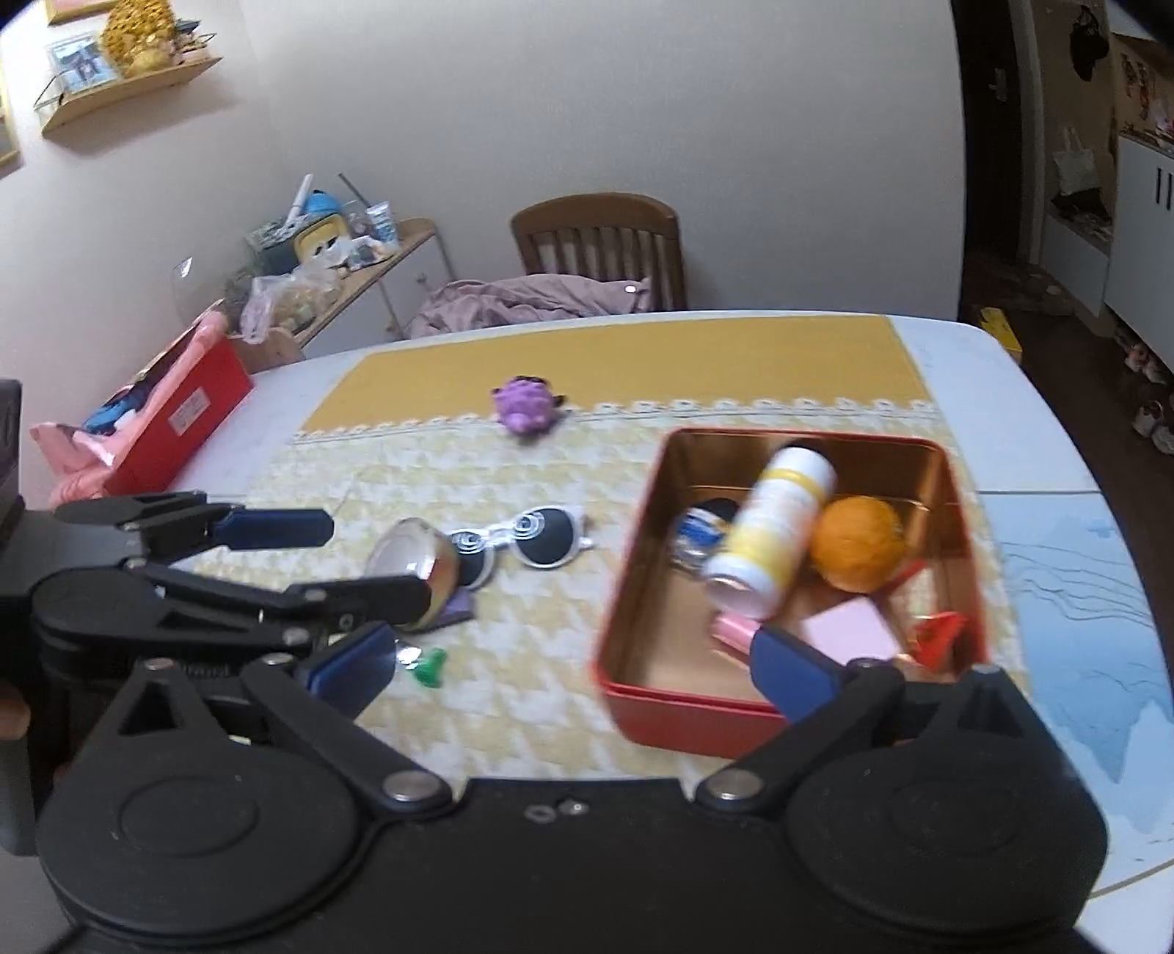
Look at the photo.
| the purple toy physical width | 6.0 centimetres |
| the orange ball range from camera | 25.6 centimetres |
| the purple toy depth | 45.7 centimetres |
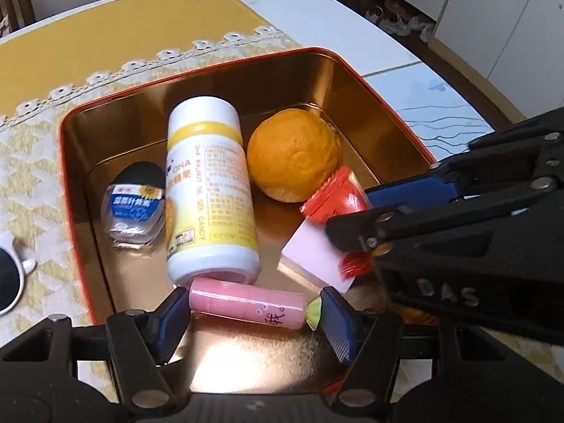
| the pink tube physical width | 1.6 centimetres |
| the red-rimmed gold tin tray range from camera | 20.4 centimetres |
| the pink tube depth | 14.6 centimetres |
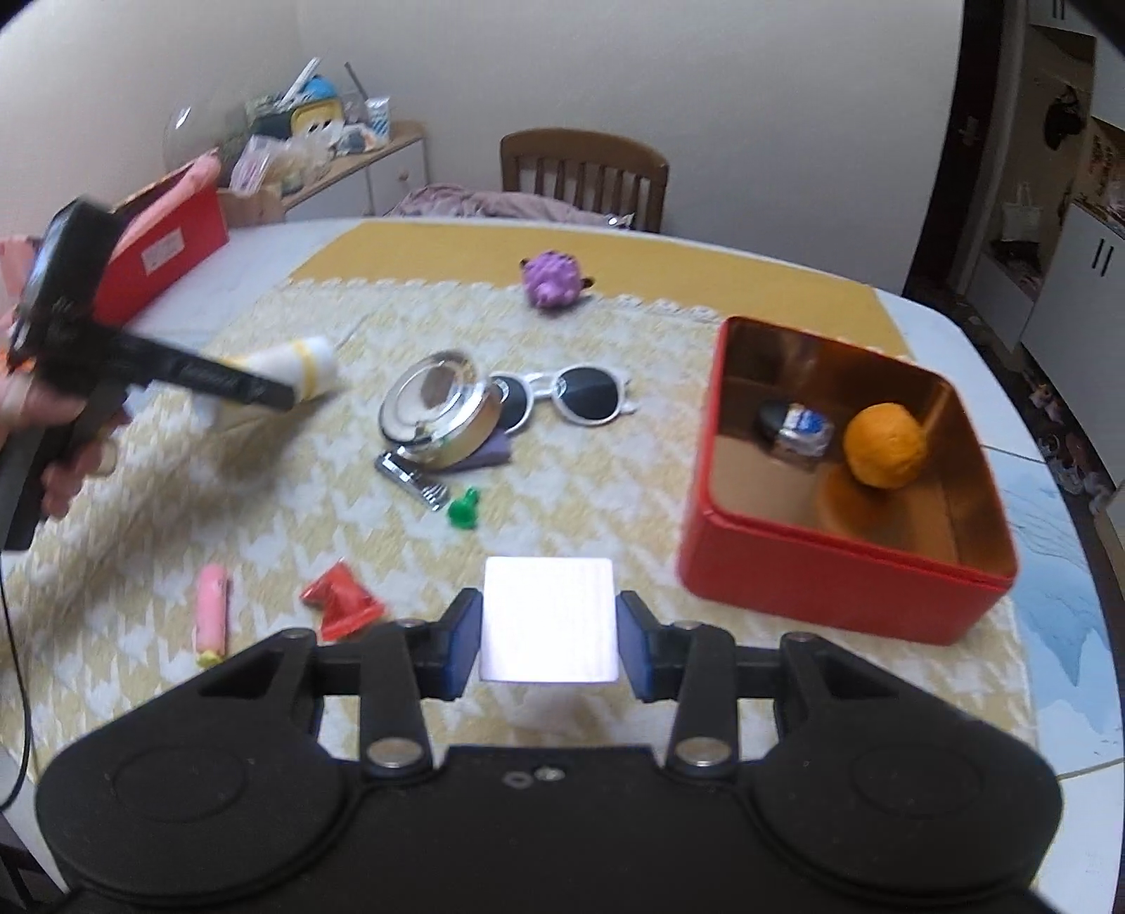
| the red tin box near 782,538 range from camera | 20.7 centimetres |
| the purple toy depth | 42.0 centimetres |
